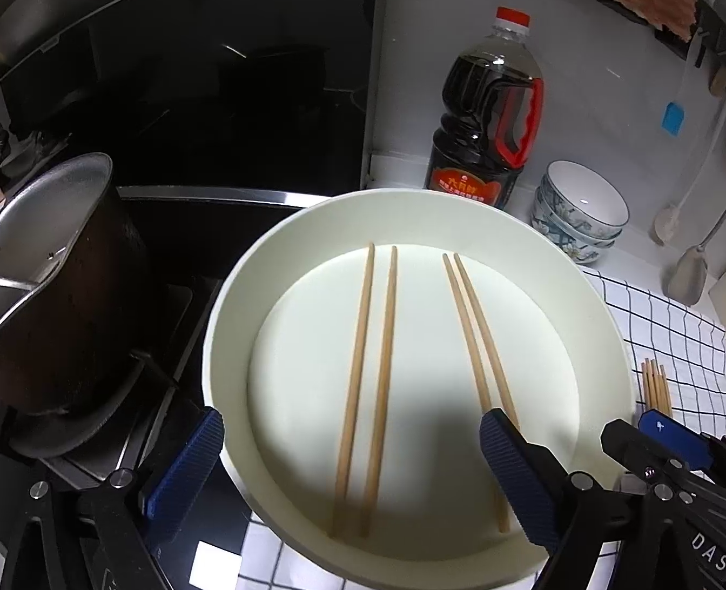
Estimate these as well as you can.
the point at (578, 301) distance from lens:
24 centimetres
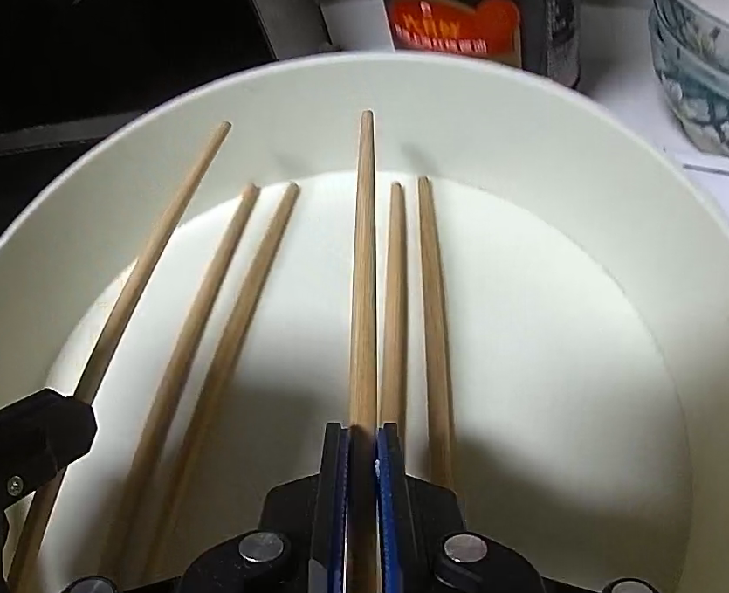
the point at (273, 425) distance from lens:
18 centimetres
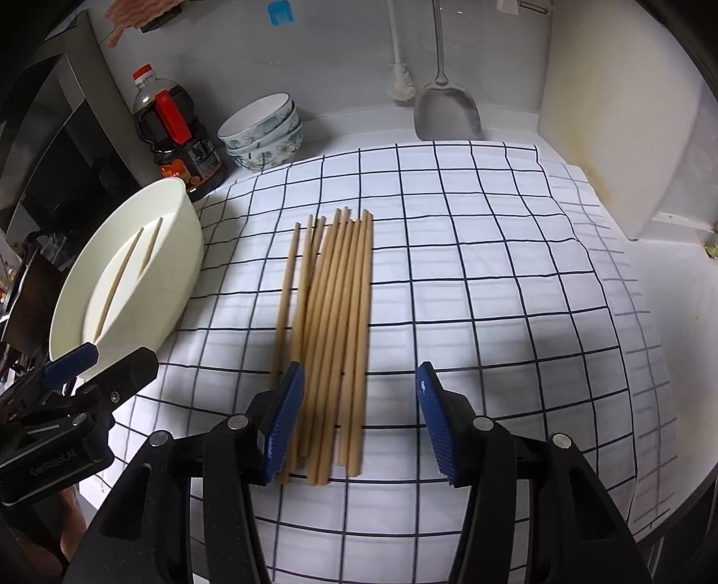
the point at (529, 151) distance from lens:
27 centimetres
